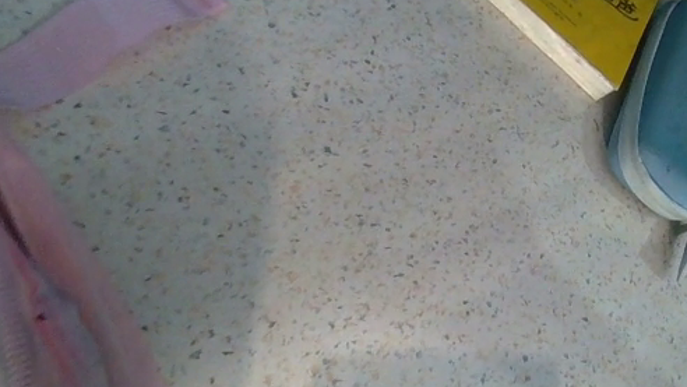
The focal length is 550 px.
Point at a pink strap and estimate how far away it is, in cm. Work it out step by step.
Pixel: (59, 59)
Edges: (75, 1), (109, 62)
Size in pixels = sqrt((109 - 75)^2 + (62 - 1)^2) = 70 px
True size ≈ 2.9 cm
Depth = focal length * true size / size in pixels = 550 * 2.9 / 70 = 22.8 cm
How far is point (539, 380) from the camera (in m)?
0.280
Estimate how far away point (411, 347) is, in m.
0.252
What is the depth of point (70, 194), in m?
0.204
